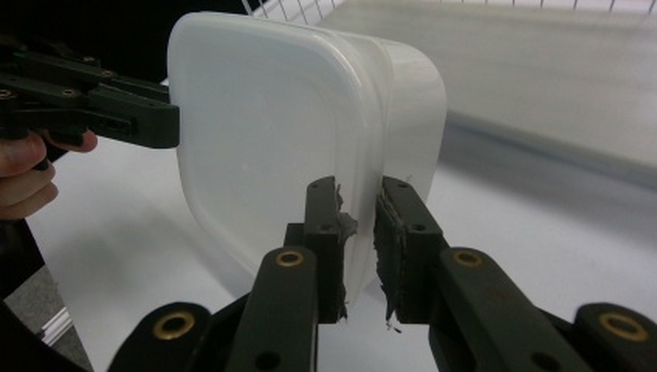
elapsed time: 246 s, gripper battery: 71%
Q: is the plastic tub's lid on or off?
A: the lid is on and the tub looks shut.
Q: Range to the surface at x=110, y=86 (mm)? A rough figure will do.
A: 182 millimeters
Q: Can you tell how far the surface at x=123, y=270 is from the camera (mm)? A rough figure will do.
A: 281 millimeters
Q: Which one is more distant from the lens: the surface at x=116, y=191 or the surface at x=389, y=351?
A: the surface at x=116, y=191
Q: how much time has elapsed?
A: 246 s
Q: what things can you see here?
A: white plastic tub with a lid, black grippers, part of a hand, wire rack
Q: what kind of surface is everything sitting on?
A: a flat white tabletop
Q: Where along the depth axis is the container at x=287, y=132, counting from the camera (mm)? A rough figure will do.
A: 141 millimeters
